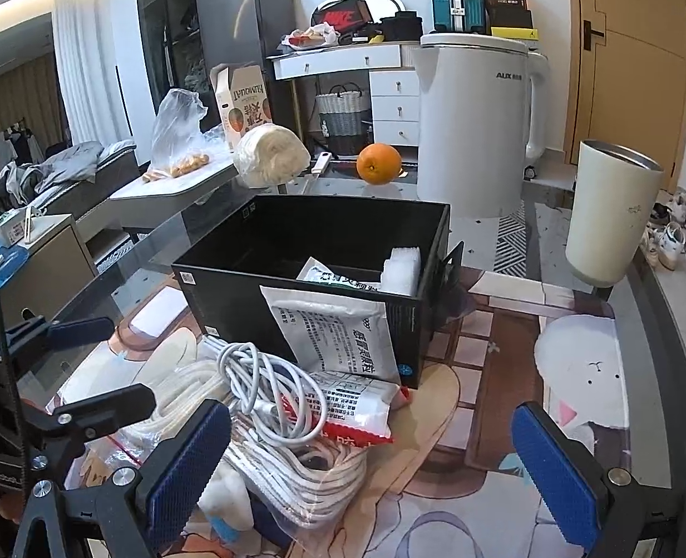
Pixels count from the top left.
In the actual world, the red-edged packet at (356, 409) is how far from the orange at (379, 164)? 38.7cm
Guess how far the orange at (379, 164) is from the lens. 46.3cm
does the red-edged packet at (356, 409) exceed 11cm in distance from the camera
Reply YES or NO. YES
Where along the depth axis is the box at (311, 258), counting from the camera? 30.3cm
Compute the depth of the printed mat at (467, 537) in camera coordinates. 12.4cm
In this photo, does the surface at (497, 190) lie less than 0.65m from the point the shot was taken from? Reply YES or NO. YES
